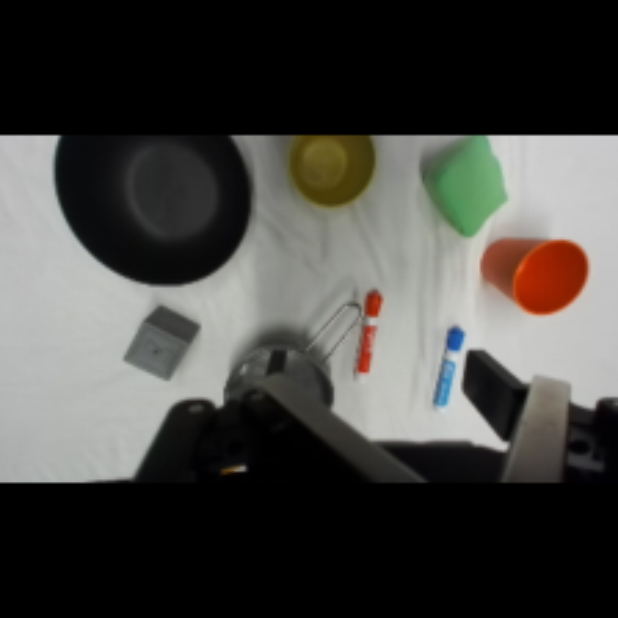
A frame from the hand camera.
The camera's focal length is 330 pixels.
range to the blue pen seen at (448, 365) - 447 mm
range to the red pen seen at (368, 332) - 423 mm
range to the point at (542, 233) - 410 mm
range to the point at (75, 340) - 413 mm
